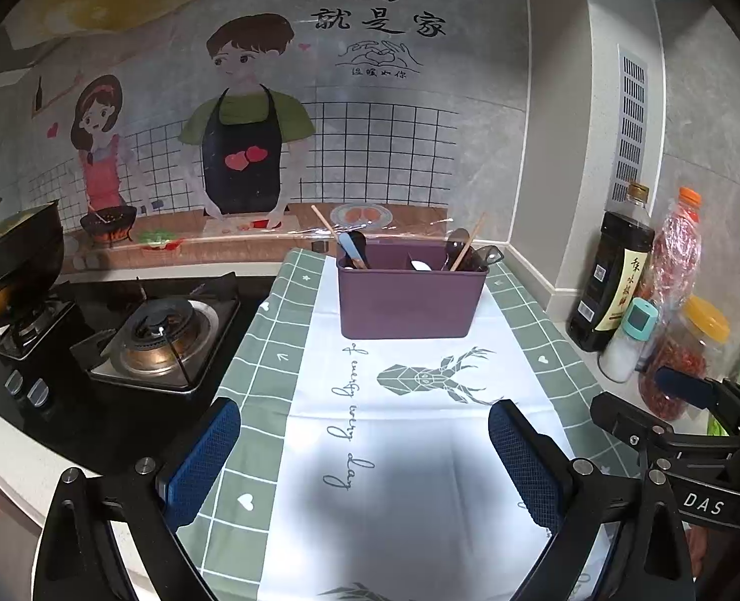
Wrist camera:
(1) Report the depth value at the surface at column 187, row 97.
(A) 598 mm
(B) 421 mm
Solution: (B) 421 mm
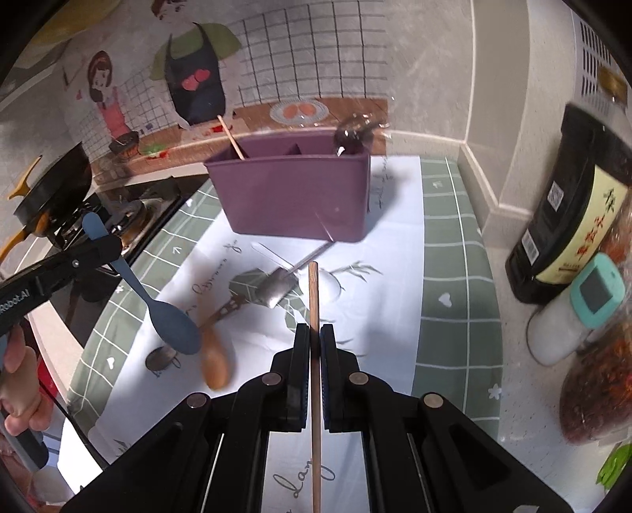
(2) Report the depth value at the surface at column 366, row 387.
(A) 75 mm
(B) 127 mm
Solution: (A) 75 mm
